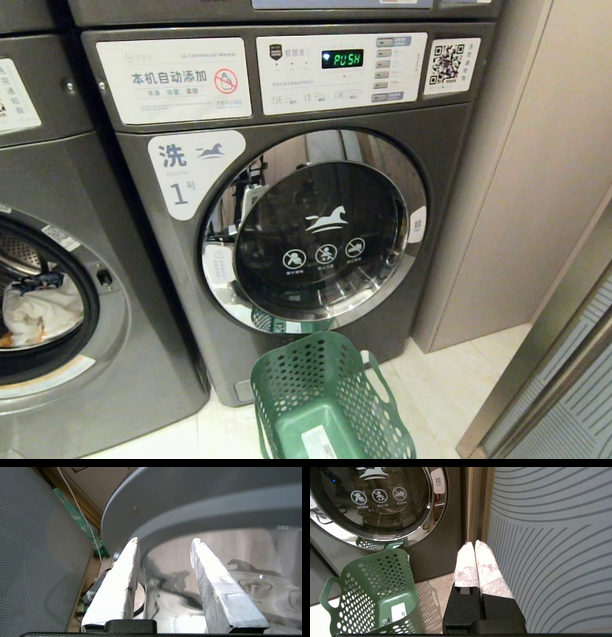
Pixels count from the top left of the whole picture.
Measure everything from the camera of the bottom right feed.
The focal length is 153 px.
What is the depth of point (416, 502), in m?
0.652
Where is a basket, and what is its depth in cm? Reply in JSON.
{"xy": [378, 589], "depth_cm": 82.0}
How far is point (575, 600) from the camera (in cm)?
20.9
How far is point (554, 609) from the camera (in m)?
0.249
